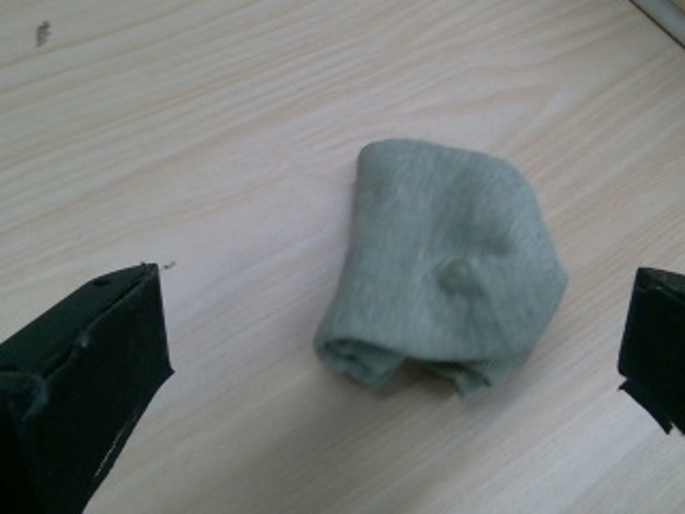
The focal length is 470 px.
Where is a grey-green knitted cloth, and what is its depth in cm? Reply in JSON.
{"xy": [450, 292], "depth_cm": 14.5}
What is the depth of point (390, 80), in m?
0.212
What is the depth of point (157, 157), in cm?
18.9
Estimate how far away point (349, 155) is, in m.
0.195
